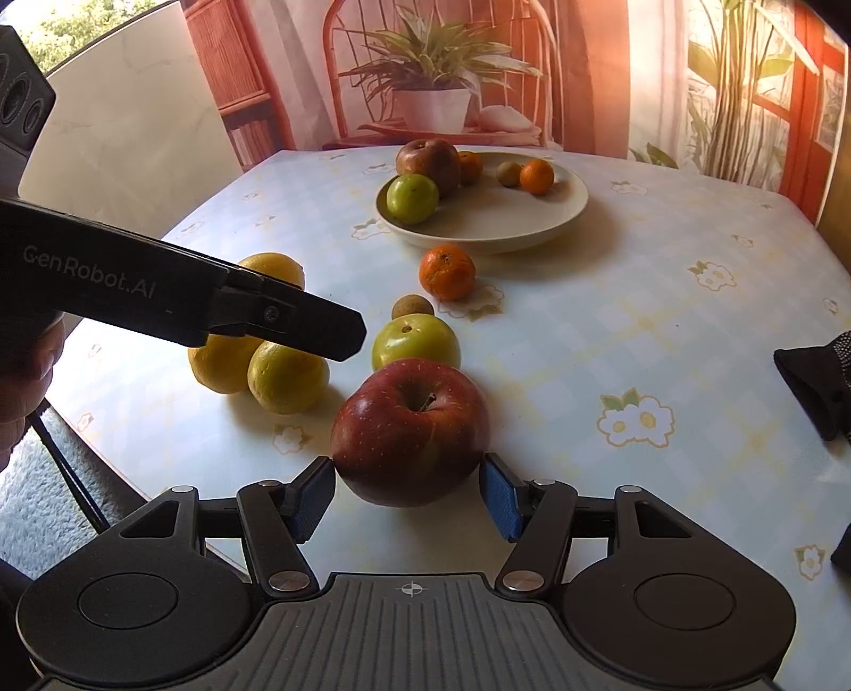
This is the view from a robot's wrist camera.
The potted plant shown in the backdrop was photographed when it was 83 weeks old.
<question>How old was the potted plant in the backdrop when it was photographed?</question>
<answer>It was 83 weeks old.</answer>
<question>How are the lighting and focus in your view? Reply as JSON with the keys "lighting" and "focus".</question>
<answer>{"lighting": "bright", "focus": "mostly sharp"}</answer>
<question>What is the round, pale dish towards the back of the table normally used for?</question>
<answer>It is normally used for serving or holding food.</answer>
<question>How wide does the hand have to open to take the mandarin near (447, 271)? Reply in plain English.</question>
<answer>The mandarin near (447, 271) is approximately 0.038 m in width.</answer>
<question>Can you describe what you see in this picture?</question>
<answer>A gripper is holding a piece of fruit above a table with a flowery cloth, with more fruit on the table and on a plate, in front of a backdrop showing a chair and plants.</answer>
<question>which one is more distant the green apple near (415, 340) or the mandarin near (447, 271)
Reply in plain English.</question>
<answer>Seen from the camera, of the green apple near (415, 340) and the mandarin near (447, 271) the further one is the mandarin.</answer>
